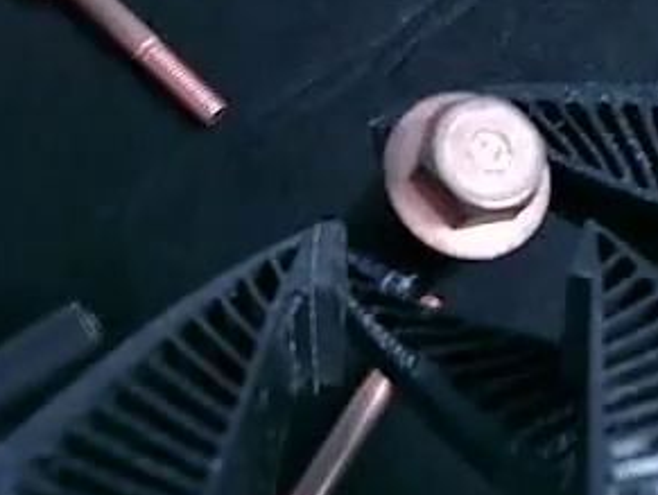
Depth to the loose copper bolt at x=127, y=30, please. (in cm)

30.5

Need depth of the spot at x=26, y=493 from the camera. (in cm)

9.1

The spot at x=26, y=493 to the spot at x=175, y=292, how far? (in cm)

20.1

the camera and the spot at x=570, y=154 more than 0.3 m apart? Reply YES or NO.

NO.

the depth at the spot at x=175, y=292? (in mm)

291

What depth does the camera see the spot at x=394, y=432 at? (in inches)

10.8

